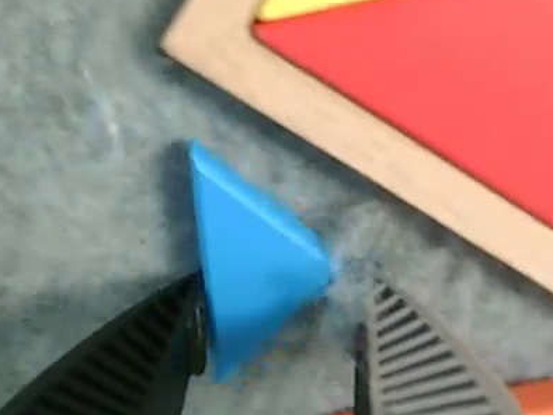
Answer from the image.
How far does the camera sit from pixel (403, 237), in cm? It's about 11.4 cm away.
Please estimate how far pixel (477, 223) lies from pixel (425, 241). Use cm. My estimate is 1.3 cm.
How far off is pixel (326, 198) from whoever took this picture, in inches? Its depth is about 4.3 in.
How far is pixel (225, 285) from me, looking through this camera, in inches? The depth is 4.3 in.
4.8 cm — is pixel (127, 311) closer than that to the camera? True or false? False
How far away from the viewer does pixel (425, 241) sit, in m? That's 0.115 m.
